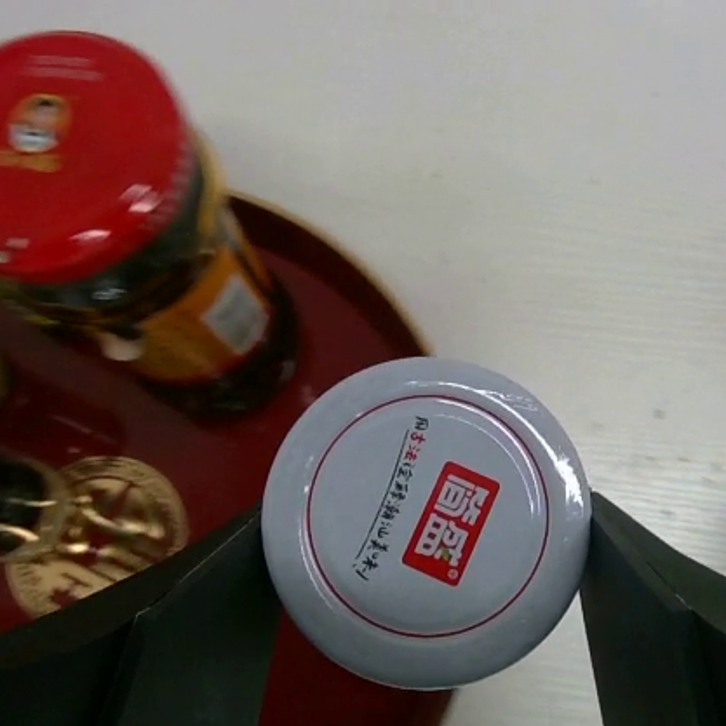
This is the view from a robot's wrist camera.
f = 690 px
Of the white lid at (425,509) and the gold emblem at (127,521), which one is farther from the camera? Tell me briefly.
The more distant is the gold emblem.
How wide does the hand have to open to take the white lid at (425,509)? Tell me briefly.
Something like 2.4 inches.
